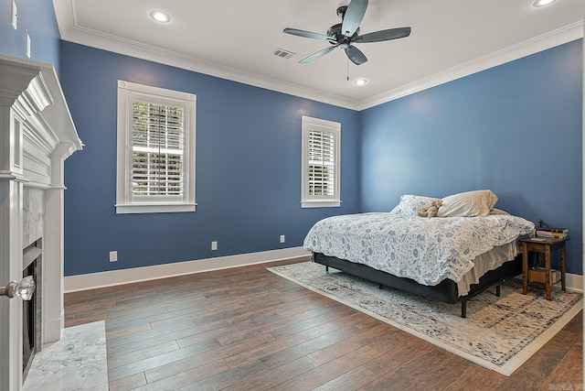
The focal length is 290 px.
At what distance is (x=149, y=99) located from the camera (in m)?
3.60

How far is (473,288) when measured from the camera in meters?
2.57

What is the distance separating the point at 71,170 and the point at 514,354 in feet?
14.1

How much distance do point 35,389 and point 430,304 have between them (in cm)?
298

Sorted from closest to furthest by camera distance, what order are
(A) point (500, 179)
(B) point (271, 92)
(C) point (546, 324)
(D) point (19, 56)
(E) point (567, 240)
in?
(D) point (19, 56) < (C) point (546, 324) < (E) point (567, 240) < (A) point (500, 179) < (B) point (271, 92)

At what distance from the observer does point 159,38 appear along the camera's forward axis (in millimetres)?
3348

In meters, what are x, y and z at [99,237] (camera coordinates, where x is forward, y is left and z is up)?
(3.33, 2.22, -0.48)

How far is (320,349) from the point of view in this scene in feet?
6.63

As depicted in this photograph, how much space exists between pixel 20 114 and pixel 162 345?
170cm

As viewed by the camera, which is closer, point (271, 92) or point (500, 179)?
point (500, 179)

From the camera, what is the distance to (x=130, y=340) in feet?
7.04

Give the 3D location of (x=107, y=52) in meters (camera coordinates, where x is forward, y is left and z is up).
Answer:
(3.35, 2.14, 1.65)

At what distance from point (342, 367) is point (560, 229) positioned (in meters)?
3.08

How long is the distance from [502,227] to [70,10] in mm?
4764

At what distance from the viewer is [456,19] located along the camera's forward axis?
301 cm

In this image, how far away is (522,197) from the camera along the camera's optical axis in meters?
3.58

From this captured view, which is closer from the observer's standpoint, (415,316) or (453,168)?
(415,316)

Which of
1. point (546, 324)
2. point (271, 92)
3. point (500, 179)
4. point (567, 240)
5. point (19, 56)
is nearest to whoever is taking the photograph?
point (19, 56)

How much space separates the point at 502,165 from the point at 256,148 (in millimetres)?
3369

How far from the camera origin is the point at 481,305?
273 centimetres

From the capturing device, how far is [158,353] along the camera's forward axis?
6.45 feet

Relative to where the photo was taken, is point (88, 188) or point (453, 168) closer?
point (88, 188)

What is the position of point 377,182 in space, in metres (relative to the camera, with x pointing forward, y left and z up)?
(5.46, -1.61, 0.24)
